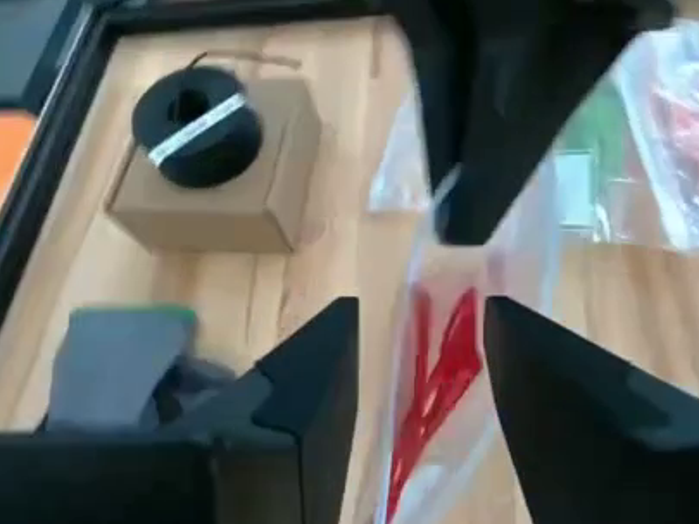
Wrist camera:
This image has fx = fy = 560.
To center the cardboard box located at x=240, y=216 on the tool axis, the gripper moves 8.8cm left and 4.6cm down.
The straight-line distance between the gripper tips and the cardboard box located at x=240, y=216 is 22.7cm.
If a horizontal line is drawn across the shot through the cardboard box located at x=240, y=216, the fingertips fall below it.
